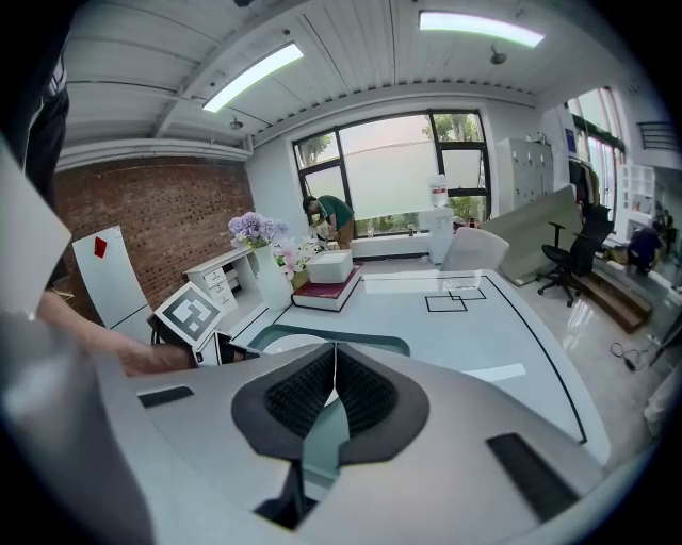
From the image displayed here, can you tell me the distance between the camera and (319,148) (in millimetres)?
2761

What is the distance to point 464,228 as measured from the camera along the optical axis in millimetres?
830

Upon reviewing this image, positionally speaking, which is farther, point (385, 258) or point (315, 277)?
point (385, 258)

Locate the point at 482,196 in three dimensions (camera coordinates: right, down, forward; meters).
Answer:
(2.646, -1.328, 2.232)

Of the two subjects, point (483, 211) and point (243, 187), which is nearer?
point (483, 211)

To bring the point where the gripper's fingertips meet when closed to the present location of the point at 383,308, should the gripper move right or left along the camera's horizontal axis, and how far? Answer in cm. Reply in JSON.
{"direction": "right", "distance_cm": 12.5}

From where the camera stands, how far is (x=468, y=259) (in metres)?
0.72

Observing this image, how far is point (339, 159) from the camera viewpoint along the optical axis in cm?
271.2

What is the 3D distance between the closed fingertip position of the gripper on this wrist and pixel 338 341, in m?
0.25

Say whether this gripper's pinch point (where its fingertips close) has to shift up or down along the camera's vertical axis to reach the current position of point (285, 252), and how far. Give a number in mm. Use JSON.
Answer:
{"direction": "up", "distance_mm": 103}

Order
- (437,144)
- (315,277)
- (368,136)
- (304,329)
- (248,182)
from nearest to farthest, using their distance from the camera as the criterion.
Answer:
(304,329)
(315,277)
(437,144)
(368,136)
(248,182)

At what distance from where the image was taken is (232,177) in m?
2.72

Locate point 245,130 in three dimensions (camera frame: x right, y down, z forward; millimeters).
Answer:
(-1793, -2660, 2260)

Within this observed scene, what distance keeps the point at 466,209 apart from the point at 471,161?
0.89m

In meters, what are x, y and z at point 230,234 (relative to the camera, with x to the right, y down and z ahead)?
(-2.107, -0.654, 2.758)

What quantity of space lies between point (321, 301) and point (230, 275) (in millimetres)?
2917

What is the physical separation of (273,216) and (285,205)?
0.40 metres

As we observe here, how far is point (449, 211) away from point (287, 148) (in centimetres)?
310.0

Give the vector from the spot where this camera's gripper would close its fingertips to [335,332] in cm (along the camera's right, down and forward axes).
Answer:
(-0.1, 8.8, 22.9)

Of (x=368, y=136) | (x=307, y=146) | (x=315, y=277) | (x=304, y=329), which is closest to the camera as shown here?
(x=304, y=329)

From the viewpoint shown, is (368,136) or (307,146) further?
(307,146)

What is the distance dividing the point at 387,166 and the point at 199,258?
3615mm

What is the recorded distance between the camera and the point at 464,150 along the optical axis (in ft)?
6.61

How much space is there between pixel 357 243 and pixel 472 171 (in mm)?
2537

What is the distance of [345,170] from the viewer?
9.119 ft

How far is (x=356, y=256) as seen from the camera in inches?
118.64

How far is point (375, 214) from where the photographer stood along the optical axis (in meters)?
2.98
